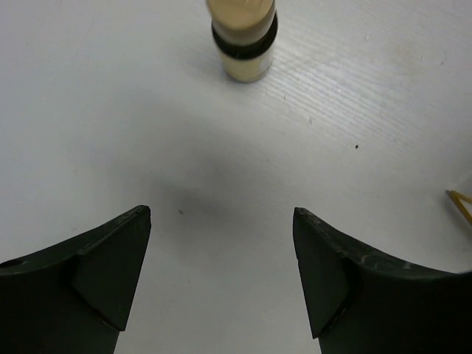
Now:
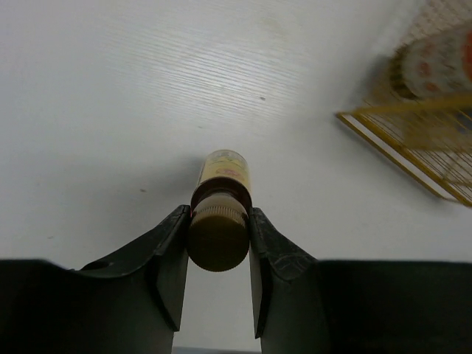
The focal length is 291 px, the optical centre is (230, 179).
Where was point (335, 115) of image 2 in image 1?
[448, 194]
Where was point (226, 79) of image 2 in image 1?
[318, 111]
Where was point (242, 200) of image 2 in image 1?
moved
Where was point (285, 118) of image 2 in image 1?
[378, 178]
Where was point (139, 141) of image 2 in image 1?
[192, 155]
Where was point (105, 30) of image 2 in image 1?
[191, 17]
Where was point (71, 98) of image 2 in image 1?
[132, 87]
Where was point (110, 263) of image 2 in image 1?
on the gripper
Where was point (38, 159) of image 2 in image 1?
[83, 144]
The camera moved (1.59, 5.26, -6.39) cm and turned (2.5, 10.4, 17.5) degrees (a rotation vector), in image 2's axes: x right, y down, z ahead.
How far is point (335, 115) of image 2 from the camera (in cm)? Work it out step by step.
Match in image 1: (448, 194)
Lens distortion: small
Without the rotation = (448, 194) rotated by (-2.5, -10.4, -17.5) degrees = (372, 153)
Parallax in y = 153 − 115 = 38 px
Pixels from centre = 153 − 179 = -26 px
Depth = (focal length × move down − pixels from centre × move ahead) / parallax = (291 × 5.26 − (-26) × (-6.39)) / 38 = (1530.66 − 166.14) / 38 = 1364.52 / 38 = 35.9 cm
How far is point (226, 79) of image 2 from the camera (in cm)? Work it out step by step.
Match in image 1: (318, 111)
Lens distortion: small
Without the rotation = (318, 111) rotated by (-2.5, -10.4, -17.5) degrees = (242, 111)
Parallax in y = 111 − 79 = 32 px
Pixels from centre = 111 − 179 = -68 px
Depth = (focal length × move down − pixels from centre × move ahead) / parallax = (291 × 5.26 − (-68) × (-6.39)) / 32 = (1530.66 − 434.52) / 32 = 1096.14 / 32 = 34.3 cm
